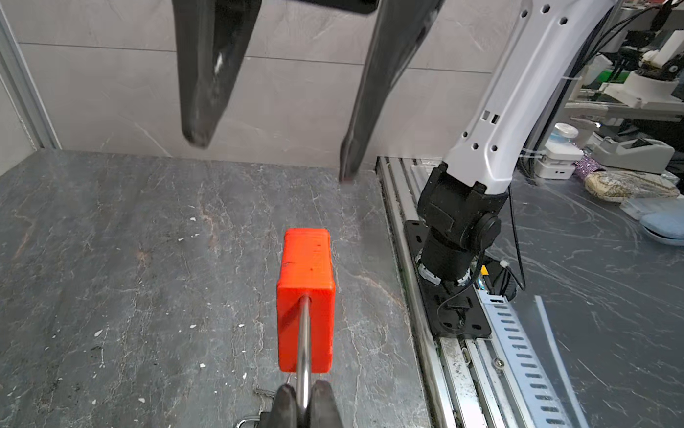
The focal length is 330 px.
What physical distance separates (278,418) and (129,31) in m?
0.724

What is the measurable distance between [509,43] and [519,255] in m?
0.286

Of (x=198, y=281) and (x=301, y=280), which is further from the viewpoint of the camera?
(x=198, y=281)

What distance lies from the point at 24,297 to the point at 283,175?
0.428 meters

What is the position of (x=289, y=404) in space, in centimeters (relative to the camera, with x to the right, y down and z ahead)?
(-1.4, 4.6, 8.4)

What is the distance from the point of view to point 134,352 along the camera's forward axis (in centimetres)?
33.4

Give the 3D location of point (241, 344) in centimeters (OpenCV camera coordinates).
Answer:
(-11.5, 13.9, 36.1)

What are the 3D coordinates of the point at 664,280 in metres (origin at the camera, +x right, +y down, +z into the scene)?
(0.455, 0.091, 0.526)

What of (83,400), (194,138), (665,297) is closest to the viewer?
(194,138)

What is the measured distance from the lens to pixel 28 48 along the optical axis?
1.869 ft

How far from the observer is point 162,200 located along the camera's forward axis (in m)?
0.541

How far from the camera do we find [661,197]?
2.205 ft

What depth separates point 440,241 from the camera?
42.7 centimetres

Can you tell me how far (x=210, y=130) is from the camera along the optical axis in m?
0.109

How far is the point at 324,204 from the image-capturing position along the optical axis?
0.583 meters

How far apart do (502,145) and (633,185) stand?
1.592 ft

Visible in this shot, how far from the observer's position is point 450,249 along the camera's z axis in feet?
1.384

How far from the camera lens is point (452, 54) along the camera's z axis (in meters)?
0.647

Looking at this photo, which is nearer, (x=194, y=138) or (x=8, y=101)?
(x=194, y=138)

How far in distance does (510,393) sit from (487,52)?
1.787 ft

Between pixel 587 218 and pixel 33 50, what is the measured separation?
1062 millimetres

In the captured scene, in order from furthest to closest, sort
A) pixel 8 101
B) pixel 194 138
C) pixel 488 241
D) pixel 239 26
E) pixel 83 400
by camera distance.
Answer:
1. pixel 8 101
2. pixel 488 241
3. pixel 83 400
4. pixel 239 26
5. pixel 194 138

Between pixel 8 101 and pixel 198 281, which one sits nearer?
pixel 198 281
